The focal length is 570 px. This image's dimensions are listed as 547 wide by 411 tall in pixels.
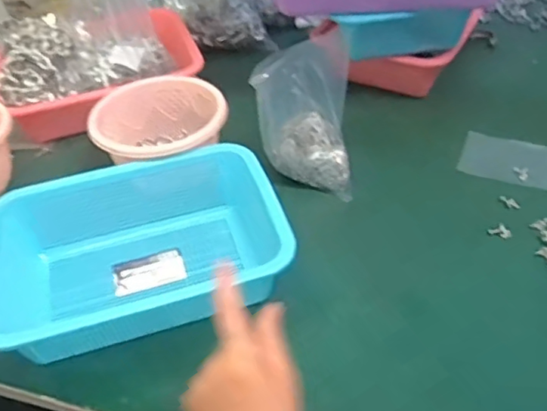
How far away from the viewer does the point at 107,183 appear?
582 mm

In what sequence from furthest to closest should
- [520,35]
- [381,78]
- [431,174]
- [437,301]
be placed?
[520,35] > [381,78] > [431,174] > [437,301]

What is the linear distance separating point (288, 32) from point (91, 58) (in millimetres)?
344

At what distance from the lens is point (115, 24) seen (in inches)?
27.04

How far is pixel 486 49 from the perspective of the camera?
85.0 cm

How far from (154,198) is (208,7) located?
0.39 m

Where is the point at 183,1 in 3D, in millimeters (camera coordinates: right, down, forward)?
(-138, -312, 865)

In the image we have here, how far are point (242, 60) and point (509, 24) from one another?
1.412 feet

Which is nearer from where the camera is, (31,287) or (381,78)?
(31,287)

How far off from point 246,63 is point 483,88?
0.37m

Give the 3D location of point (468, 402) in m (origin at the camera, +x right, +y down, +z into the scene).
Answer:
(0.173, 0.173, 0.501)

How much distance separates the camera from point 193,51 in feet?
2.47

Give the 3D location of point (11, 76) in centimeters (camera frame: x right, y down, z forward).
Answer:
(-31.3, -15.5, 68.1)

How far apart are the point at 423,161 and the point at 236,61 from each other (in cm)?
38.6

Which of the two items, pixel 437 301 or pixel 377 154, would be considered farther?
pixel 377 154

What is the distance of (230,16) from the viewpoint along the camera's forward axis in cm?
86.2

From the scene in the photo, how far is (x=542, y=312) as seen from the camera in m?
0.50

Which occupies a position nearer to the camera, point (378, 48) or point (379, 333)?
point (379, 333)

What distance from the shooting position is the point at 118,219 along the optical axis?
1.931 ft

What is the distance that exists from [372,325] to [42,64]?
50.7cm

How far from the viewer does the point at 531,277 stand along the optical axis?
53.4 centimetres

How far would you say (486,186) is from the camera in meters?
0.64

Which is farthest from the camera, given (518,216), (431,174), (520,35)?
(520,35)
